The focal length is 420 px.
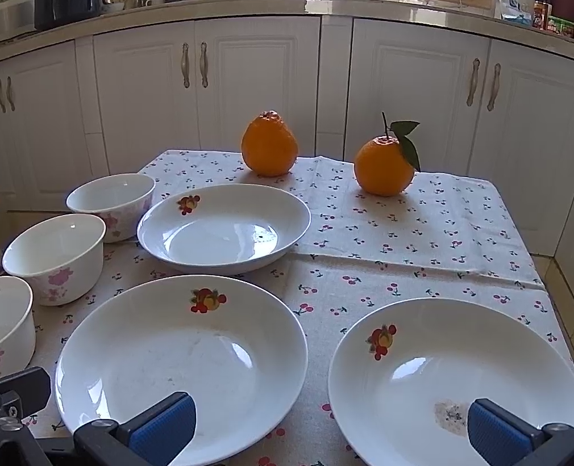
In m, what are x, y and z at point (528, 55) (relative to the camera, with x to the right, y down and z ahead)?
(0.648, -0.531, 0.978)

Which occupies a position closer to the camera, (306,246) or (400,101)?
(306,246)

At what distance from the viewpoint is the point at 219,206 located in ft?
1.672

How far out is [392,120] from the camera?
1.180 m

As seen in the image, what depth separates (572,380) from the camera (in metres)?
0.240

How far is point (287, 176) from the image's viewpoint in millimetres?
622

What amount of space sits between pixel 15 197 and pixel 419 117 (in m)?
1.651

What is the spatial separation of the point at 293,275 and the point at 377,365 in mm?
141

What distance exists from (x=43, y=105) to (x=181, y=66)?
1.974 feet

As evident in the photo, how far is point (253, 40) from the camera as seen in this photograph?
1144mm

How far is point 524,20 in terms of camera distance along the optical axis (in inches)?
48.56

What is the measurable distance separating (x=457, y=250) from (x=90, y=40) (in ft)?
4.369

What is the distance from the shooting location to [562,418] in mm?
223

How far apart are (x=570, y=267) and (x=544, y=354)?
3.605ft

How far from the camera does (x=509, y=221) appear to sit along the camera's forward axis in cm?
53.1

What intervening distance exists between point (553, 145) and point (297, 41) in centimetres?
81.0

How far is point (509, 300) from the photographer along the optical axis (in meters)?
0.373

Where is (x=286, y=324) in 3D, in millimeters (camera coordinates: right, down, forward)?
(-1, 66, 305)

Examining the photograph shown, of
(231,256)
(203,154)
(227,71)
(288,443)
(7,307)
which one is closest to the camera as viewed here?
(288,443)

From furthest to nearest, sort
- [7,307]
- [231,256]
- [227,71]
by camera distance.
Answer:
[227,71] > [231,256] > [7,307]

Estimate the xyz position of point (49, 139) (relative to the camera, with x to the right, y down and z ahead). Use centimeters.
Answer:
(-91.8, -39.0, 143.0)

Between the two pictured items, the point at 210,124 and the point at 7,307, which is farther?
the point at 210,124
